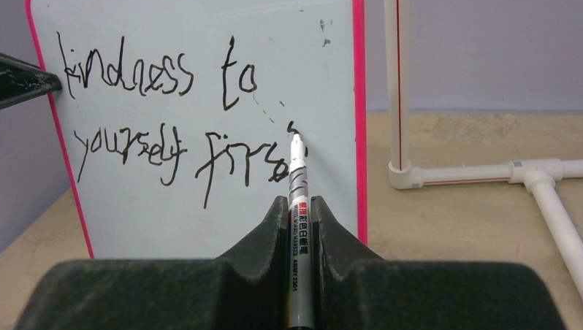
Need depth of point (488, 145) from the camera. In cm, please.
53.5
Who's closer to the camera, point (330, 51) or point (519, 192)?
point (330, 51)
how far away is point (51, 138) from the camera in this shot
In cm, please.
71.6
Find the difference in distance from the camera, point (47, 192) versus point (520, 44). In cm, please.
19.4
